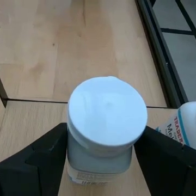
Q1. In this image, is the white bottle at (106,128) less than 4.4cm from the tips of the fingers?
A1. Yes

